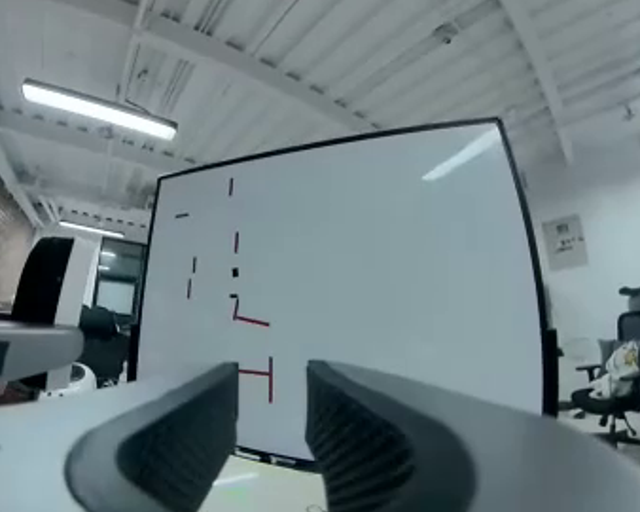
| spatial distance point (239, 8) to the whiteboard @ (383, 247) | 1.7 metres |
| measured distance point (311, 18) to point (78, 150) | 2.8 metres |
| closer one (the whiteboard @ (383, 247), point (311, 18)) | the whiteboard @ (383, 247) |
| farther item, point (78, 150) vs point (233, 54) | point (78, 150) |
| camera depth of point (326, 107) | 2.2 metres |
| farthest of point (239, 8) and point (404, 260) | point (239, 8) |
